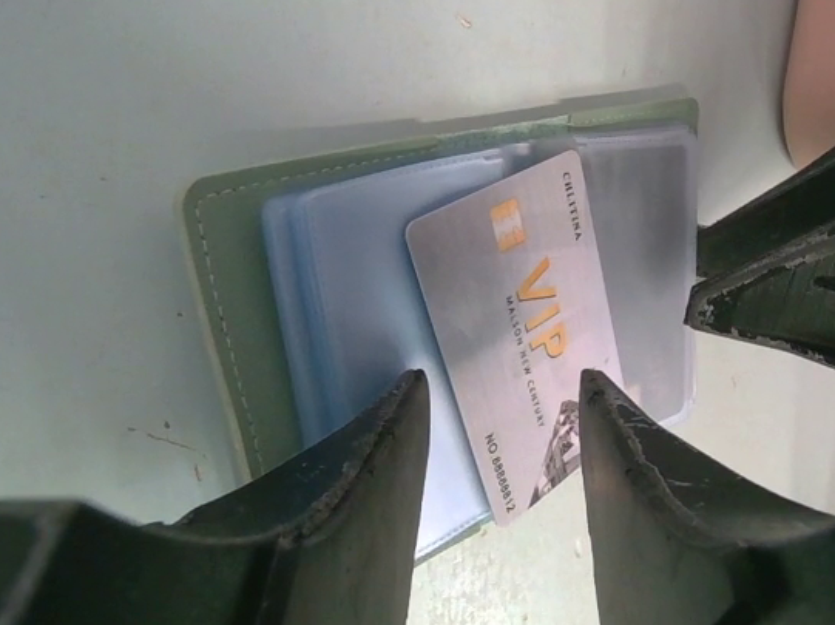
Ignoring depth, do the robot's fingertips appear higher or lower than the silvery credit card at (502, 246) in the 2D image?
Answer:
lower
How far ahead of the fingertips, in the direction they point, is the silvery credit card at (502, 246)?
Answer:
29 mm
